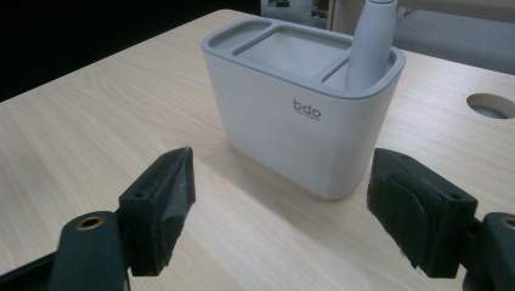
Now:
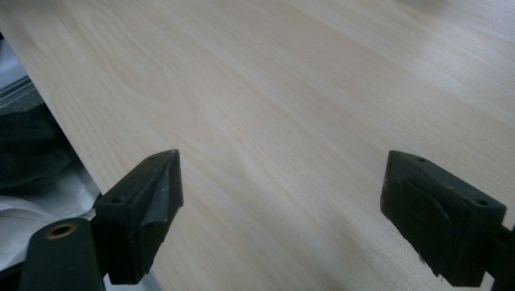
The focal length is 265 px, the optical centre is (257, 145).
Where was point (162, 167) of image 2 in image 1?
on the gripper
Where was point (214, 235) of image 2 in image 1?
out of view
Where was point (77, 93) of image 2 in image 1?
out of view
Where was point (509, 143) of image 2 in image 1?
out of view
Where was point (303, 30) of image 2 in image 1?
[198, 276]
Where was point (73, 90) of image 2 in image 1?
out of view
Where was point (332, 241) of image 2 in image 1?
out of view
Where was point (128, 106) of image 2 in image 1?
out of view
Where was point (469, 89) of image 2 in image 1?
out of view
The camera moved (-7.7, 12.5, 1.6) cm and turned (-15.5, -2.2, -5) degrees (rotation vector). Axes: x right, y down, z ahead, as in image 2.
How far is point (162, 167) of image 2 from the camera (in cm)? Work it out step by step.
Match in image 1: it moves with the camera, so can't triangulate
Estimated depth ≈ 8.2 cm
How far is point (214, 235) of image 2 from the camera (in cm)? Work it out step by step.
Match in image 1: out of view, so can't triangulate
Estimated depth ≈ 13.0 cm
